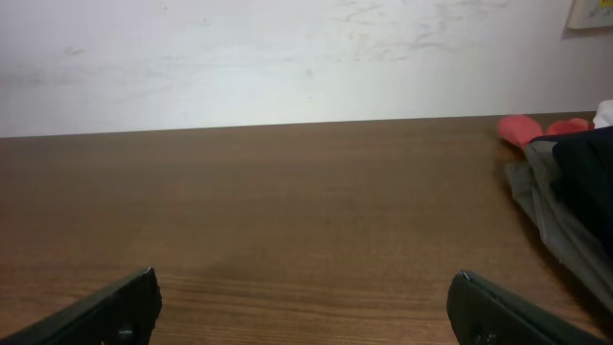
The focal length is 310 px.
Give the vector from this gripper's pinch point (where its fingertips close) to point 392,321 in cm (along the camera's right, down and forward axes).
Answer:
(7.4, 9.0, 16.1)

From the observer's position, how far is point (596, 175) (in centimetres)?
28.1

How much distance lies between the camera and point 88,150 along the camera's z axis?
624 mm

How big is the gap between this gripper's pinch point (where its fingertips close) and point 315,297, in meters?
0.205

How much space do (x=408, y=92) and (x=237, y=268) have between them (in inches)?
18.13

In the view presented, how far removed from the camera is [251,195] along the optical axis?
43.1 cm

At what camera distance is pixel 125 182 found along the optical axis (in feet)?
1.631

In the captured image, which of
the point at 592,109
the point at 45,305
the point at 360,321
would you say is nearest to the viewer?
the point at 360,321

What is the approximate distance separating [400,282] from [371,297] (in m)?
0.033

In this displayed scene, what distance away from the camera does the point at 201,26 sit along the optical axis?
569mm

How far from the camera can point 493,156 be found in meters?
0.461

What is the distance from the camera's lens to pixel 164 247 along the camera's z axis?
14.07 inches

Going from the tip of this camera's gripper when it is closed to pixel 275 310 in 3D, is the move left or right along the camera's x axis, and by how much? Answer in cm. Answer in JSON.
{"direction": "left", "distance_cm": 2.5}

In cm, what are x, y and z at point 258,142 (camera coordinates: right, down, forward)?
(-8.5, -5.4, 58.3)

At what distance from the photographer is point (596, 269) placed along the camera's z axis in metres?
0.246

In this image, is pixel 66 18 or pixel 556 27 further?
pixel 66 18

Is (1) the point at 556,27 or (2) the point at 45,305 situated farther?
(1) the point at 556,27

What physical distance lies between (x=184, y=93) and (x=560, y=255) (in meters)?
0.640

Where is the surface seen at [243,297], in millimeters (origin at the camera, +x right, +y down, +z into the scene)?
(-56, 118, 290)

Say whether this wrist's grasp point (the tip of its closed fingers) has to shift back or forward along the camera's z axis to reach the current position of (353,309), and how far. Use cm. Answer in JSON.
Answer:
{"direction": "forward", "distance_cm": 17.4}

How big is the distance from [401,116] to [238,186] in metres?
0.360

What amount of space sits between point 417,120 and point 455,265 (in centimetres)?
36.6

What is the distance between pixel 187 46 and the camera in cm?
58.9

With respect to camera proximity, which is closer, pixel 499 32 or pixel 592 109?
pixel 499 32

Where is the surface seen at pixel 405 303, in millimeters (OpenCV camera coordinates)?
(89, 115, 269)

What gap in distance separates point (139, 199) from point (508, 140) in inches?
22.31

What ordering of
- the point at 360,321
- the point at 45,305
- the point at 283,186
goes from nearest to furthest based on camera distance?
the point at 360,321 < the point at 45,305 < the point at 283,186
